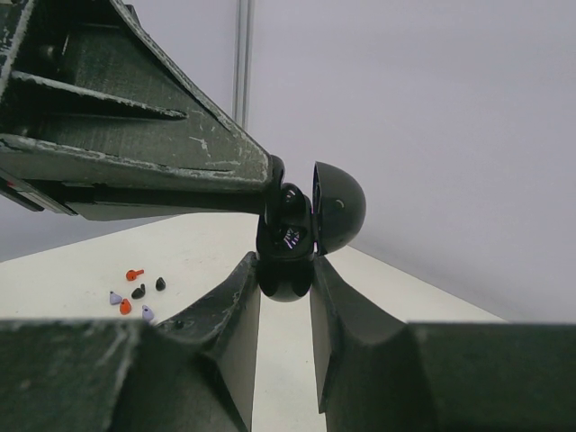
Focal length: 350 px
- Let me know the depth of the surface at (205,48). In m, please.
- 0.775 metres
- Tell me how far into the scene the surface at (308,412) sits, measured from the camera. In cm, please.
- 36.8 centimetres
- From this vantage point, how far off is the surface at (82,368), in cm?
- 3.1 centimetres
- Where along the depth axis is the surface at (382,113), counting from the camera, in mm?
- 642 millimetres
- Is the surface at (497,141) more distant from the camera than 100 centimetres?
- No
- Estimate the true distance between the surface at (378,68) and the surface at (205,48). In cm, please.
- 39.3 centimetres
